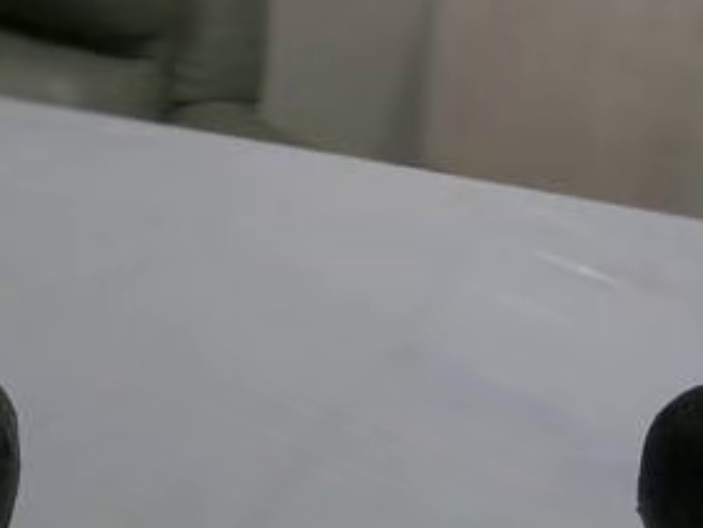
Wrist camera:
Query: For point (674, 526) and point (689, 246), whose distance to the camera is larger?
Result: point (689, 246)
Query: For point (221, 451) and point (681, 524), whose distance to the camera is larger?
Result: point (221, 451)
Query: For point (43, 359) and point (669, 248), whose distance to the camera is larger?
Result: point (669, 248)
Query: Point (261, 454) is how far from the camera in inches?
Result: 12.3
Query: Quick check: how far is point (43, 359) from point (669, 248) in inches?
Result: 20.6
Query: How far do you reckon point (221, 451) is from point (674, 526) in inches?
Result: 8.8
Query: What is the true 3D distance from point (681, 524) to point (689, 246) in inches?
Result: 27.5
